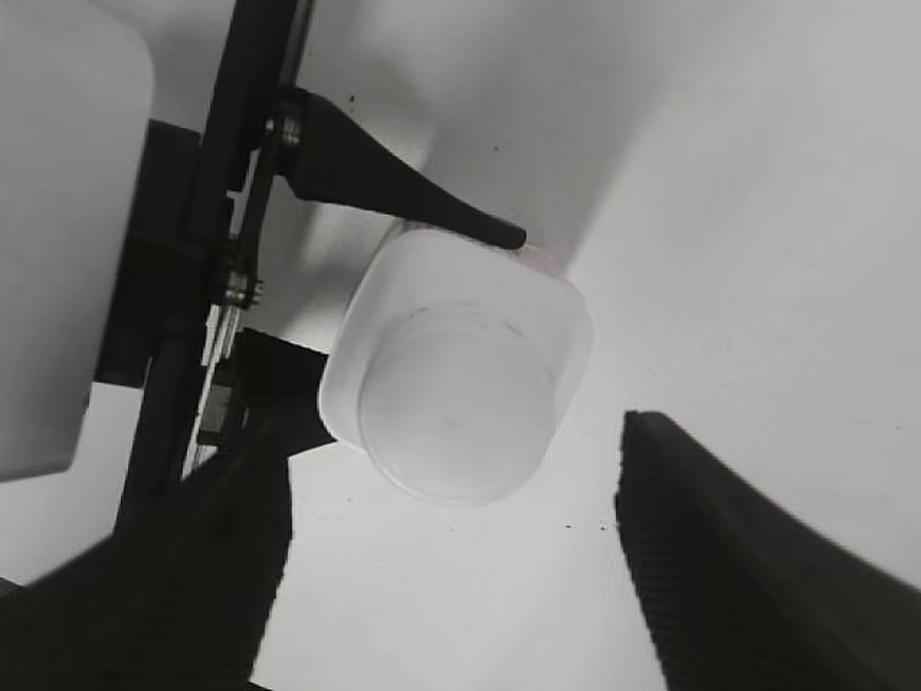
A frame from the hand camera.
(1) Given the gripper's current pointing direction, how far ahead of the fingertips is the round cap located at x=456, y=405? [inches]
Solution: 0.6 inches.
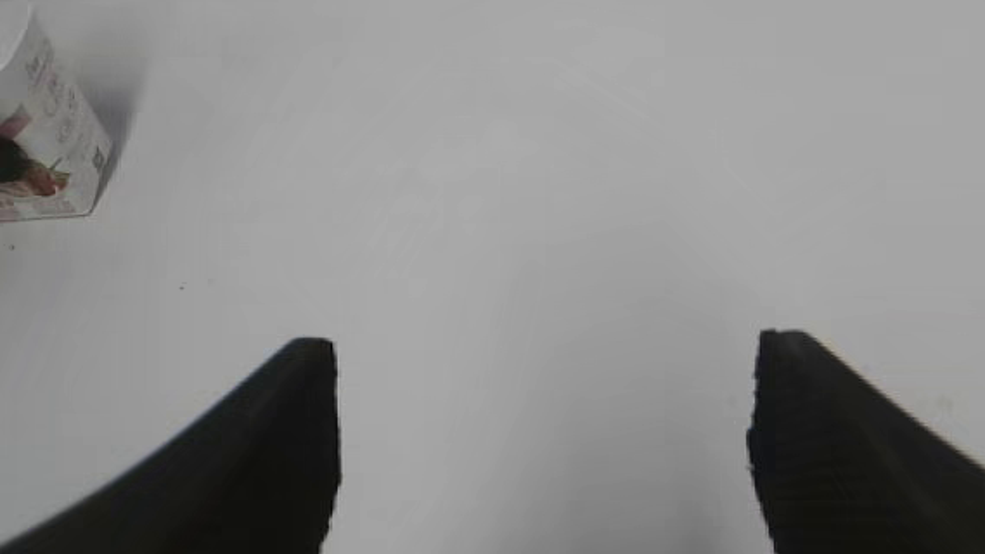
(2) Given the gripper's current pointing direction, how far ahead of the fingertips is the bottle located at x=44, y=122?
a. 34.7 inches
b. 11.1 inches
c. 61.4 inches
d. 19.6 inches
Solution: b. 11.1 inches
